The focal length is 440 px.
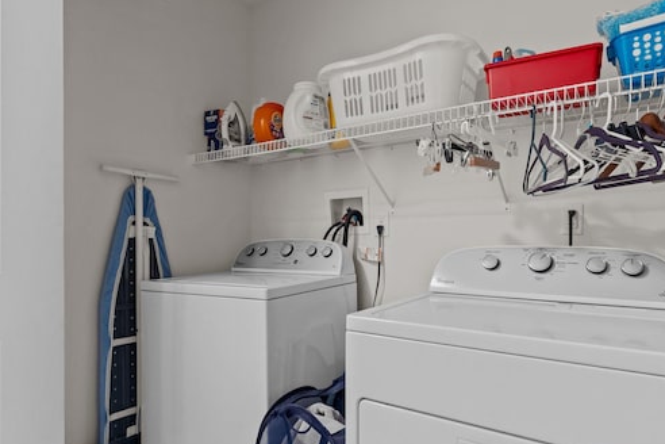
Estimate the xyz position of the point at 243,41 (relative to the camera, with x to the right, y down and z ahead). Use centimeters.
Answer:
(-51, -105, 262)

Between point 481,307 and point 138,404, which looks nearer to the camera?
point 481,307

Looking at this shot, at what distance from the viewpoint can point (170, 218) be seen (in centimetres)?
219

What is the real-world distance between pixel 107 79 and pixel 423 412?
1.87m

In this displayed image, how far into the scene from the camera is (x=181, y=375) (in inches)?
70.2

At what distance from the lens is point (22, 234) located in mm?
1281

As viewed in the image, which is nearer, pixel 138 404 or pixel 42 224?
pixel 42 224

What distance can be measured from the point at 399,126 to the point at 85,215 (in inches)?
52.9

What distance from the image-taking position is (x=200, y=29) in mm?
2384

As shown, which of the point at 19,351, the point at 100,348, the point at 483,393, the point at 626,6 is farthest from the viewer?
the point at 100,348

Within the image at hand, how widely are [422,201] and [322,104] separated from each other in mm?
617

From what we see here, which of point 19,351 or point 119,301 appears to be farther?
point 119,301

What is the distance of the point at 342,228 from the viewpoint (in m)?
2.17

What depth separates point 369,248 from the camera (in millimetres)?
2087

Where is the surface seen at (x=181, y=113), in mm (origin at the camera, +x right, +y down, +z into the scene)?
(-754, -546, 2281)

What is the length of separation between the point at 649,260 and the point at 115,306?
2.02m

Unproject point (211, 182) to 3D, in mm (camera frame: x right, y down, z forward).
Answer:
(-638, -210, 2387)

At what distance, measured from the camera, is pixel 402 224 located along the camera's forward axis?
200 centimetres

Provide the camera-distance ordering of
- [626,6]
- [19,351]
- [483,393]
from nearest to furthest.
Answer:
[483,393], [19,351], [626,6]

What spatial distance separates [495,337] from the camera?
38.6 inches

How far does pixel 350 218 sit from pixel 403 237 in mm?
285

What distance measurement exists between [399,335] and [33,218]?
3.55ft

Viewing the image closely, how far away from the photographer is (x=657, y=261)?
130 centimetres
